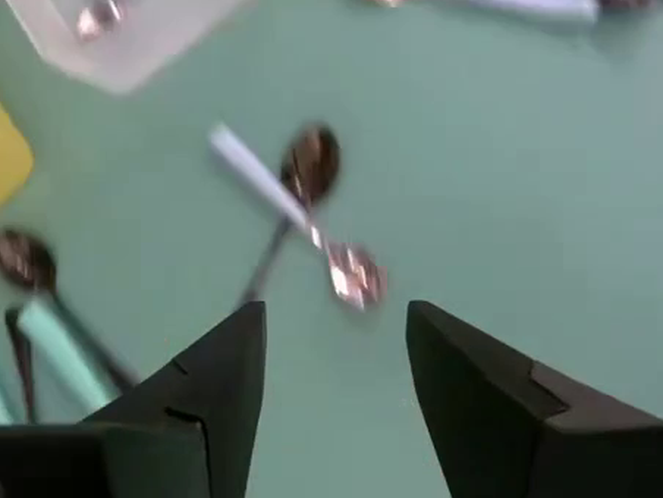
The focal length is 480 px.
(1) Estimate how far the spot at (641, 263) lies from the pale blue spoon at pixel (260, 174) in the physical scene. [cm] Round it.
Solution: 23 cm
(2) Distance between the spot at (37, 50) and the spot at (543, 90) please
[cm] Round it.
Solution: 34 cm
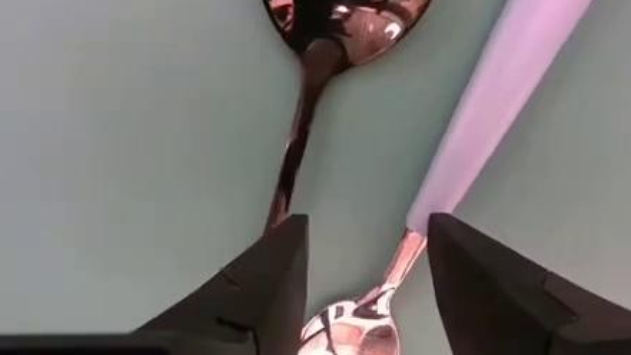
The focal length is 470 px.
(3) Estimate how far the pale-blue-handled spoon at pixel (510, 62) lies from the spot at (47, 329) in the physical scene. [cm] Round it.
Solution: 15 cm
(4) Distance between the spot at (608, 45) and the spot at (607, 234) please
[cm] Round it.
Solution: 5 cm
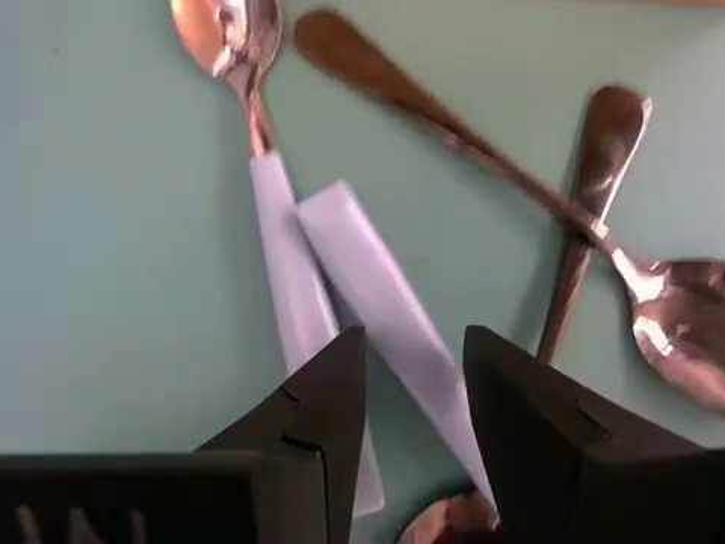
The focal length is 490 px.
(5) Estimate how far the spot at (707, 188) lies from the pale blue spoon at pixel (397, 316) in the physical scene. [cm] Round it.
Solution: 10 cm
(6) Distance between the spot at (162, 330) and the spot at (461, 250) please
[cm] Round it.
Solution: 8 cm
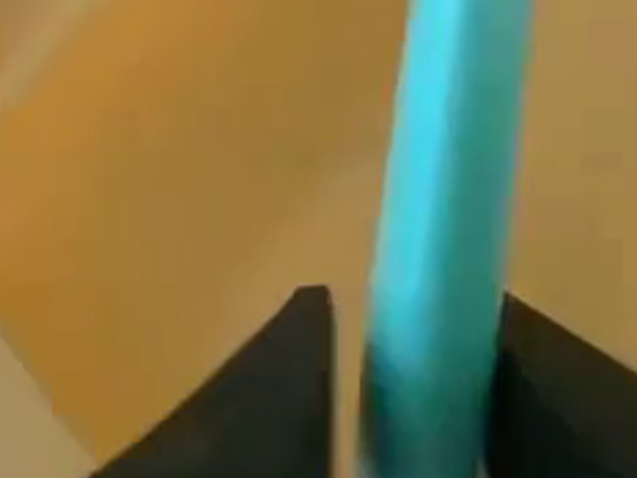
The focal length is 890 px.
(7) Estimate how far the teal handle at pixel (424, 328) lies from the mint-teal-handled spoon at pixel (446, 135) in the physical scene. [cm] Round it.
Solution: 2 cm
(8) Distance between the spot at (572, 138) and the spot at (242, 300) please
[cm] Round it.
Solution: 7 cm
